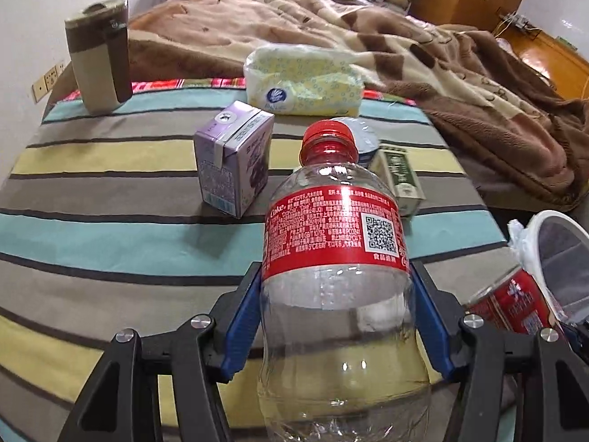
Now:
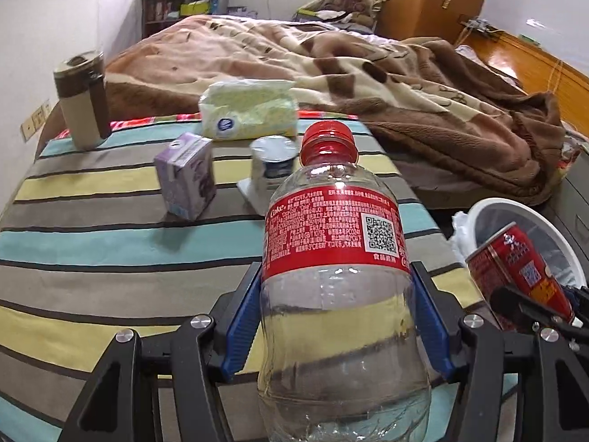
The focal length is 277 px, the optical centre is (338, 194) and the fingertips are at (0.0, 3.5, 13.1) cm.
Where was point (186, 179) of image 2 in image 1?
[240, 165]
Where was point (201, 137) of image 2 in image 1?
[257, 110]
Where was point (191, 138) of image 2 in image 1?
[245, 110]
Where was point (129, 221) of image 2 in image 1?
[150, 212]
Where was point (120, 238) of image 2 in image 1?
[138, 235]
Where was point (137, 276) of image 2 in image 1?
[164, 290]
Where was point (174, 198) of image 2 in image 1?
[217, 188]
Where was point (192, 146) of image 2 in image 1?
[249, 122]
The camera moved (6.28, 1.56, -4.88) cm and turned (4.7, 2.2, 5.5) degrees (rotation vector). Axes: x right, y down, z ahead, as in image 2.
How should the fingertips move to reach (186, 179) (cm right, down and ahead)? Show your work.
Match in image 1: (240, 165)
Lens distortion: too large to triangulate
Depth by eye: about 21.7 cm
Right of the camera: about -13.4 cm
Down from the camera: about -1.4 cm
Offset = (right, down, depth) - fingertips = (-13.4, -1.4, 21.7) - (0.0, 3.5, 13.1) = (-13.4, -4.9, 8.6) cm
Would the fingertips close on that exact spot? no
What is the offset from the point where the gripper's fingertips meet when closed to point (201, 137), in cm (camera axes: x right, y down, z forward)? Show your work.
Match in image 1: (257, 110)
Lens distortion: too large to triangulate
Depth by eye: about 23.9 cm
Right of the camera: about -13.3 cm
Down from the camera: about -5.5 cm
Offset = (right, down, depth) - fingertips = (-13.3, -5.5, 23.9) - (0.0, 3.5, 13.1) = (-13.3, -9.0, 10.8) cm
Would the fingertips close on that exact spot? no
